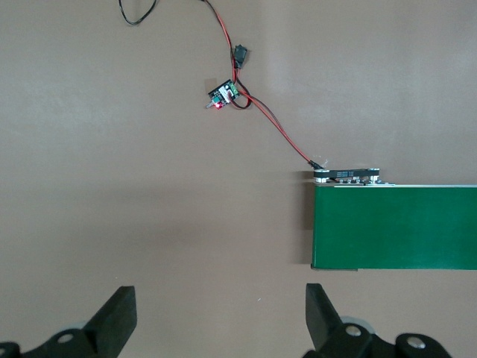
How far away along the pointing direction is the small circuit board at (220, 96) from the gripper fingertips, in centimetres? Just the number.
39.0

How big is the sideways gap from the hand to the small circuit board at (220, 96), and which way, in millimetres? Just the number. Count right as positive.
-27

